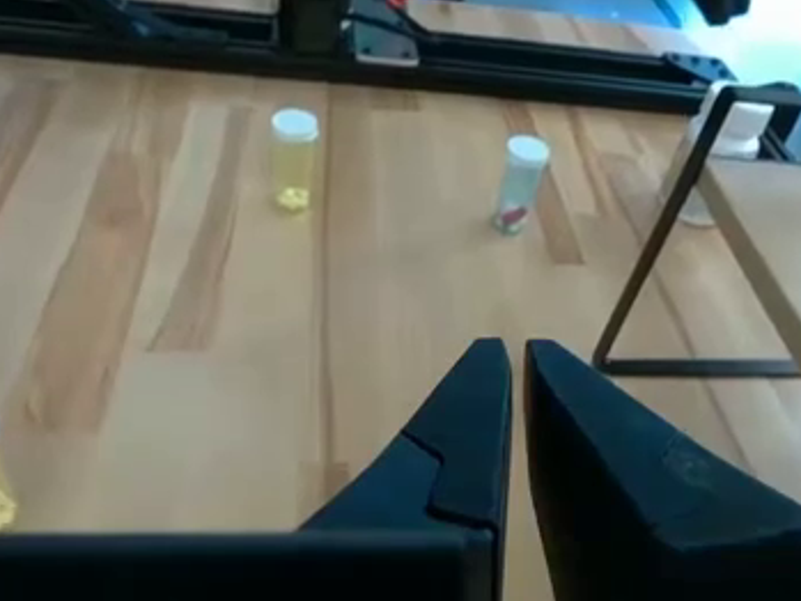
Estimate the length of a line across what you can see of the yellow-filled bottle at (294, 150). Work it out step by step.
Real size ≈ 6.6 cm
Endpoints: (294, 108), (294, 212)
Size in the image = 212 − 108 = 104 px
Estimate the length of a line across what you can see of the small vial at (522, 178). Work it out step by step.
Real size ≈ 6.2 cm
Endpoints: (515, 229), (529, 136)
Size in the image = √((529 − 515)² + (229 − 136)²) = 94 px
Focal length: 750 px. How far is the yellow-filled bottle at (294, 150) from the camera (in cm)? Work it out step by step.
Distance from the camera = focal length × real size ÷ size in the image = 750 × 6.6 ÷ 104 = 47.6 cm
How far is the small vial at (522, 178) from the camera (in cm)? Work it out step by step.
Distance from the camera = focal length × real size ÷ size in the image = 750 × 6.2 ÷ 94 = 49.5 cm
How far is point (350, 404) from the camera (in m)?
0.367
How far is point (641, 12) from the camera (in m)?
3.018
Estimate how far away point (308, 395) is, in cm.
36.7
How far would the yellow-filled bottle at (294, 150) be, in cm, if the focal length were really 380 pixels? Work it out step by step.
Distance from the camera = focal length × real size ÷ size in the image = 380 × 6.6 ÷ 104 = 24.1 cm
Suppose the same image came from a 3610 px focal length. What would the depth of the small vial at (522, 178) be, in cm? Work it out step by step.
Distance from the camera = focal length × real size ÷ size in the image = 3610 × 6.2 ÷ 94 = 238.1 cm
